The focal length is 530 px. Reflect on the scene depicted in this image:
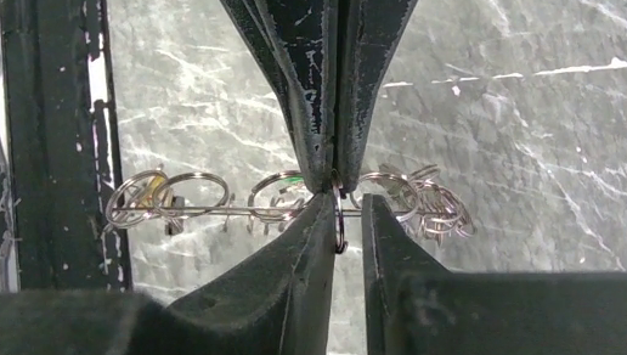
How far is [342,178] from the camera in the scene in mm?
147

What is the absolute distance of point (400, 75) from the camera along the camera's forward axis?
40.9 cm

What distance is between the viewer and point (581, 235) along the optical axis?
1.401 ft

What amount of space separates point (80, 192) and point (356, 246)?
0.192m

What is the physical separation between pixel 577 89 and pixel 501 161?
0.329ft

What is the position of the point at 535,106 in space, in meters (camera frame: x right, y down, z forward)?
(0.188, -0.060, 0.426)

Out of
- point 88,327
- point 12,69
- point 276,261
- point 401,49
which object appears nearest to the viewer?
point 88,327

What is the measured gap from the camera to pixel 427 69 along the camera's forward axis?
1.352ft

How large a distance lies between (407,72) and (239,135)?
0.139 meters

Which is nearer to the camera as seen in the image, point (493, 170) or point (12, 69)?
point (12, 69)

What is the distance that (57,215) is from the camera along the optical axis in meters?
0.365

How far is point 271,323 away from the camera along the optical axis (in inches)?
2.59

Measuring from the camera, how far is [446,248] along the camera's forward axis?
408mm

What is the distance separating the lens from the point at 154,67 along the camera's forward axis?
0.381m

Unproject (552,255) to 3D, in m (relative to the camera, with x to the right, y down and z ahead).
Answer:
(0.197, 0.065, 0.422)

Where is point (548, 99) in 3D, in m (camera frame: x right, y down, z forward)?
(0.201, -0.067, 0.429)

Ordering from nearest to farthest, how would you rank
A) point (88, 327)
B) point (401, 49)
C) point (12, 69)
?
1. point (88, 327)
2. point (12, 69)
3. point (401, 49)

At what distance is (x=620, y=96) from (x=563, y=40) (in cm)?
7.4

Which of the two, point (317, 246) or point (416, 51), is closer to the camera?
point (317, 246)

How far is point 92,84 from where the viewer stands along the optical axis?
0.373 meters

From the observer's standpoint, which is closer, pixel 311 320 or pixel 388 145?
pixel 311 320

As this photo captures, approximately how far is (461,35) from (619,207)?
20.4cm

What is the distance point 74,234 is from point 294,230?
0.963ft
